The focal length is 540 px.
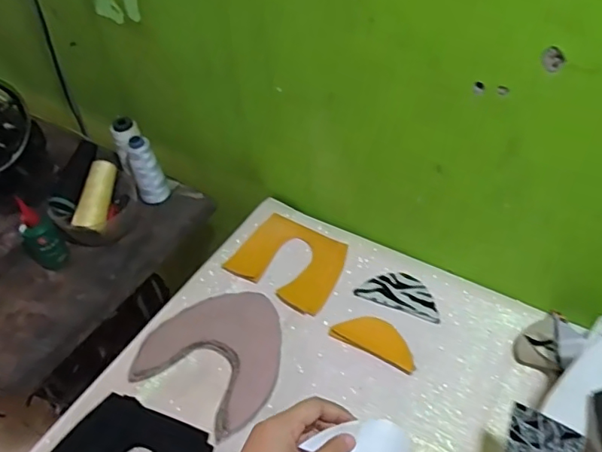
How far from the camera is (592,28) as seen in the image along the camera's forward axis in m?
0.43

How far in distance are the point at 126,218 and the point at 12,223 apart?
0.551ft

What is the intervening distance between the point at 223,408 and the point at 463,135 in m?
0.41

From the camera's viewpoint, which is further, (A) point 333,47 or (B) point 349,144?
(B) point 349,144

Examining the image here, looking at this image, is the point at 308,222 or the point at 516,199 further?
the point at 308,222

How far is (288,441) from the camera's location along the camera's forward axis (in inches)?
15.29

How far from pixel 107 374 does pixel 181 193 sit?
320 mm

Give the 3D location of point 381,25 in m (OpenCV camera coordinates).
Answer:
(0.083, -0.206, 0.549)

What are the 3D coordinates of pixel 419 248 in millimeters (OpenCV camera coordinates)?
(163, 32, 733)

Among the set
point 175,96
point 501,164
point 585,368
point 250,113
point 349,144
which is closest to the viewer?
point 585,368

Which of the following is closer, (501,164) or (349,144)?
(501,164)

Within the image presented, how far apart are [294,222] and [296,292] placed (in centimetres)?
11.5

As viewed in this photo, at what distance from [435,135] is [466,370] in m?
0.28

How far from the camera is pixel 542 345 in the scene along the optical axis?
1.967 ft

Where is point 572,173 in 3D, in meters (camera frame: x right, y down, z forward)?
(0.271, -0.052, 0.522)

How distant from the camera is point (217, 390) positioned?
0.64m

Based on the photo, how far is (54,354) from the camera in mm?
707

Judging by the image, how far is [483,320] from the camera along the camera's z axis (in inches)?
26.50

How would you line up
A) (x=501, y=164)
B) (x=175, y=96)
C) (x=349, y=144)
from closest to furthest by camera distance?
1. (x=501, y=164)
2. (x=349, y=144)
3. (x=175, y=96)

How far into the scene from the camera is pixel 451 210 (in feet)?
2.16

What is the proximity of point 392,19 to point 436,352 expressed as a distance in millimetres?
388

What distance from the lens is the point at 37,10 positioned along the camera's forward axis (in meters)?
0.82

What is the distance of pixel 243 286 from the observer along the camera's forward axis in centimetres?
73.7
